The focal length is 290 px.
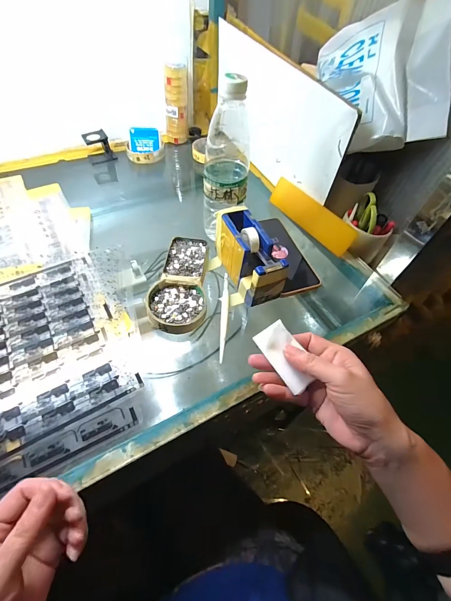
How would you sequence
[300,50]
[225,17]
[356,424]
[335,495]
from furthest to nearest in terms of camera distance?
[335,495], [300,50], [225,17], [356,424]

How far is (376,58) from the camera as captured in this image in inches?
16.48

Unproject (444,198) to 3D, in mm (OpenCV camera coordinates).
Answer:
(269, -126, 356)

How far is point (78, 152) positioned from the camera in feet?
2.111

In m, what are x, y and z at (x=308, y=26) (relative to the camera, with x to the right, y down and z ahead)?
(0.174, -0.576, 0.608)

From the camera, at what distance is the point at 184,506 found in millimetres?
499

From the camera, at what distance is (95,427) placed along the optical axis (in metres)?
0.310

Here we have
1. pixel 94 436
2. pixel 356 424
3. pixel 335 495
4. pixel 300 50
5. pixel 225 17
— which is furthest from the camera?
pixel 335 495

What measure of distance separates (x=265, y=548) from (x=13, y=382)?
15.76 inches

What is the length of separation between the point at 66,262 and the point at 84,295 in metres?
0.075

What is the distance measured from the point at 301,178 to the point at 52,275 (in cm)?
45.5

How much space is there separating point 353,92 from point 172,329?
0.447m

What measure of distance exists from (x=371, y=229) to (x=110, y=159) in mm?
551

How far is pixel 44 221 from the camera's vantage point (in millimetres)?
491

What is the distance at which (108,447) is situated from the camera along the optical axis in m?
0.305

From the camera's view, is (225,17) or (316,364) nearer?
(316,364)

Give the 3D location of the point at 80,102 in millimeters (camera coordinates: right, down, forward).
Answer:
(-413, -563, 823)

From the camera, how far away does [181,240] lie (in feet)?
1.573

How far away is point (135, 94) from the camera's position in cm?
86.3

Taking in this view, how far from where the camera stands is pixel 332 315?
62.8 cm

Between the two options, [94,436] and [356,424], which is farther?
[94,436]

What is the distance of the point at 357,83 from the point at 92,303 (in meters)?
0.507

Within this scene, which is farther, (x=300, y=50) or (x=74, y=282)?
(x=300, y=50)
